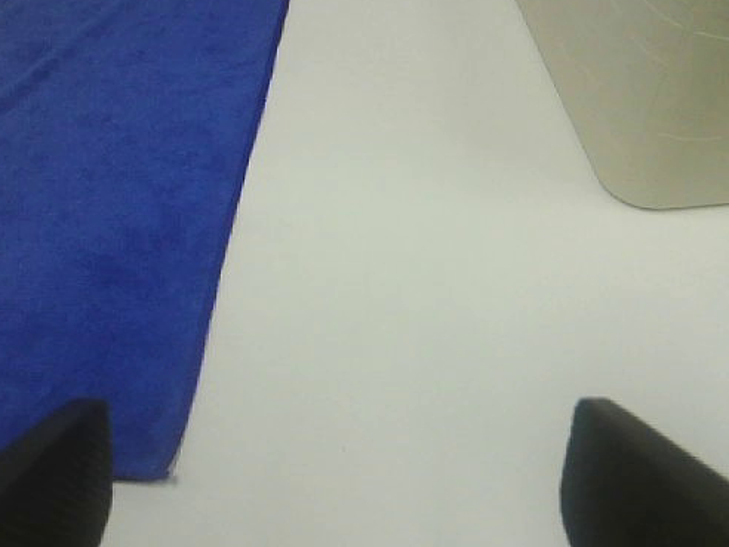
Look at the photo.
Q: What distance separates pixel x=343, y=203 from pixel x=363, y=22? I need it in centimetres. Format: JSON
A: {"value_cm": 20.8}
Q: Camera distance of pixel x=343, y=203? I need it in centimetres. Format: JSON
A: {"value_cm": 49.6}
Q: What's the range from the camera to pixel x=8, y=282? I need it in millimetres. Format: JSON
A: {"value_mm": 451}
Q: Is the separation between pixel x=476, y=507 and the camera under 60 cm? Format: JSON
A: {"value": true}
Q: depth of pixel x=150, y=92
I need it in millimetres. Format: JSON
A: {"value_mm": 559}
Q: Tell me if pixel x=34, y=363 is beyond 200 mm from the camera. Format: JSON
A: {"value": true}
